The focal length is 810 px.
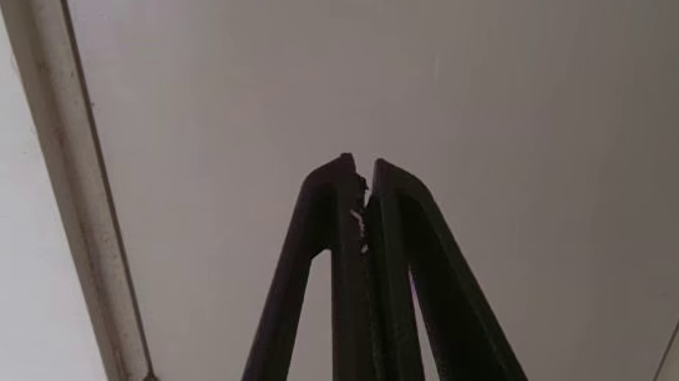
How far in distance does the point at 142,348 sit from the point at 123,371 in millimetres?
40

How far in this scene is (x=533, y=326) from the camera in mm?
760

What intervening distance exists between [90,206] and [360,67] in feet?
0.86

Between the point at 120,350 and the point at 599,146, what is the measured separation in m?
0.48

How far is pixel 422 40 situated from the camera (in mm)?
574

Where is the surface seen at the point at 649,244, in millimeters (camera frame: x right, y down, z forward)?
(258, 46, 693)

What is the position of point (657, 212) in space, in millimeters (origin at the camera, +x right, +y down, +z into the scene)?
(255, 18, 670)

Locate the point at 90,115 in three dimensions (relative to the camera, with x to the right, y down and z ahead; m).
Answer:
(-0.190, -0.057, 0.618)

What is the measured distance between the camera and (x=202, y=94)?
60.4 centimetres

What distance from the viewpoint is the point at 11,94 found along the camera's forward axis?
1.877ft

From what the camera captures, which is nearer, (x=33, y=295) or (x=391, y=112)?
(x=391, y=112)

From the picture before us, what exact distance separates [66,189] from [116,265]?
0.325ft

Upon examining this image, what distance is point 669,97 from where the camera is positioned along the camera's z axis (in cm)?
60.0

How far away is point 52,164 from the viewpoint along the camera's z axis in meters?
0.62

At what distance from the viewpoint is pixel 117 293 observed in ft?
2.44

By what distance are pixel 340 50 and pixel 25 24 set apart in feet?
0.72

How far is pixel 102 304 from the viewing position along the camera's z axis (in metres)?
0.76

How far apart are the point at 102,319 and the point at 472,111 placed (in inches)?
15.62

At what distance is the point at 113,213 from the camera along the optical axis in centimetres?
68.2
